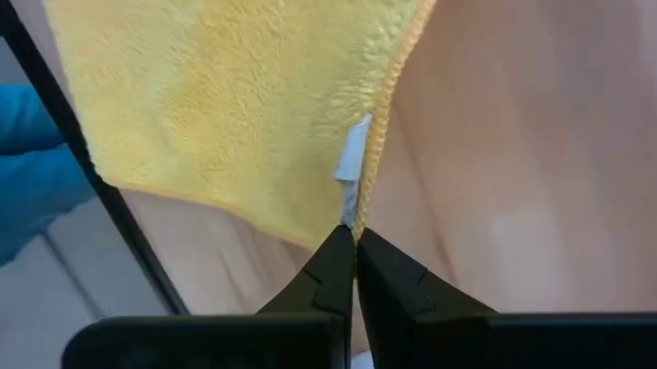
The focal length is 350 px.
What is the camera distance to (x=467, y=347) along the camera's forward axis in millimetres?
43

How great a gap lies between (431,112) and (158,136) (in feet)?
0.452

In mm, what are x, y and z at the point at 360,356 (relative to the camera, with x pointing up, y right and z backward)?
(-102, 19, -205)

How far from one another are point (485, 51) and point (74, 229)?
1793 mm

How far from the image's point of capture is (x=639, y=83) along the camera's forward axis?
12.5 cm

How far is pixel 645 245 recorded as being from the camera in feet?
0.467

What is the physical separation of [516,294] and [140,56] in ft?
0.713

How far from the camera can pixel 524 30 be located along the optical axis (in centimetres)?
13.0

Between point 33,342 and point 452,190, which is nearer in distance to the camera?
point 452,190

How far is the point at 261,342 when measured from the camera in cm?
3.4

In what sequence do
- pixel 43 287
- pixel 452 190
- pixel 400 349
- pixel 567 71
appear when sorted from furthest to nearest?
pixel 43 287 → pixel 452 190 → pixel 567 71 → pixel 400 349

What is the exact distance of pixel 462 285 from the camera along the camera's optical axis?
0.173 m

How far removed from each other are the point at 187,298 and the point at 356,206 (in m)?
0.180

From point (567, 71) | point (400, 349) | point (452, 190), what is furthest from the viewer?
point (452, 190)

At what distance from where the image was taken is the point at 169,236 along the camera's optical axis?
0.221 metres

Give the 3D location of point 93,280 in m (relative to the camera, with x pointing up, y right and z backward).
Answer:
(-0.432, -1.053, -1.542)

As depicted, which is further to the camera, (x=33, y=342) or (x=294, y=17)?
(x=33, y=342)

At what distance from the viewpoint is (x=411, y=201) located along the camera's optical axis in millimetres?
166

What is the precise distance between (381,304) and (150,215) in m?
0.188

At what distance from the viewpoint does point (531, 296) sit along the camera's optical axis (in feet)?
0.540

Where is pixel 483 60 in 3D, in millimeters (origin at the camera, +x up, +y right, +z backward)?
(50, 62, -137)

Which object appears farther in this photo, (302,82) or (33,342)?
(33,342)

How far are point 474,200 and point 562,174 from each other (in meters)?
0.036
